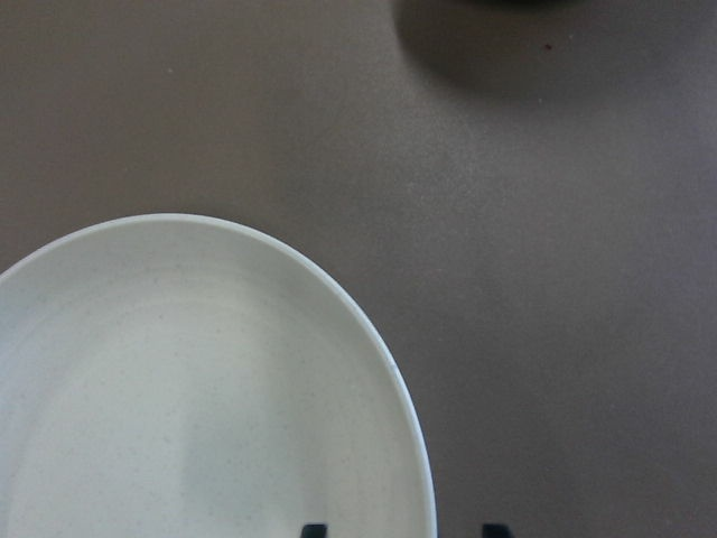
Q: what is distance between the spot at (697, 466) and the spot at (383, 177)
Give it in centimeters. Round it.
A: 14 cm
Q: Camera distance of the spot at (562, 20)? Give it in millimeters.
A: 201 mm
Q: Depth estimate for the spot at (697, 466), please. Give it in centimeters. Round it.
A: 15 cm
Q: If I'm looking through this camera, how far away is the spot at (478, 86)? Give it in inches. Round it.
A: 8 in
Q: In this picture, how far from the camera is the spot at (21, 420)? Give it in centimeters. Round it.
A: 20 cm
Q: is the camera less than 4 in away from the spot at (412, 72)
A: no
